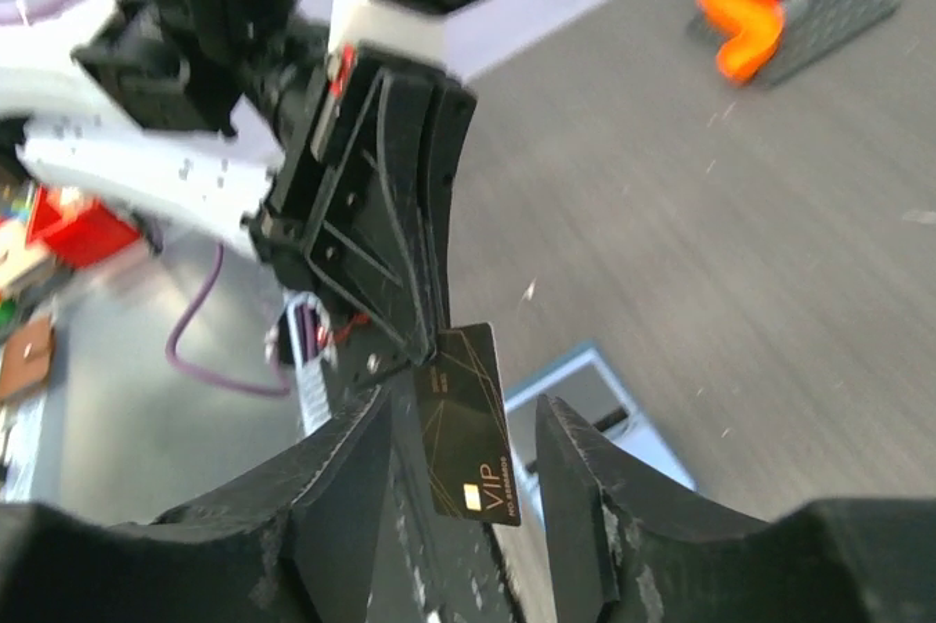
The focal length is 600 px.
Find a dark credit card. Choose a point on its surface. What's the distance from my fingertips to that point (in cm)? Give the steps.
Where the fingertips would meet: pixel (457, 402), depth ≈ 14.9 cm
Dark credit card: pixel (456, 381), depth ≈ 25.7 cm
Ahead = object depth - fingertip depth = 25.7 - 14.9 = 10.8 cm
Right of the fingertips ≈ -0.3 cm
Down from the fingertips ≈ 0.3 cm
Straight-line distance = √(ahead² + right² + down²) = √(10.8² + (-0.3)² + 0.3²) = 10.8 cm
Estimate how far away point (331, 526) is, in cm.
8.5
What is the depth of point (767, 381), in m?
0.405
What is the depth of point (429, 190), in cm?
26.5
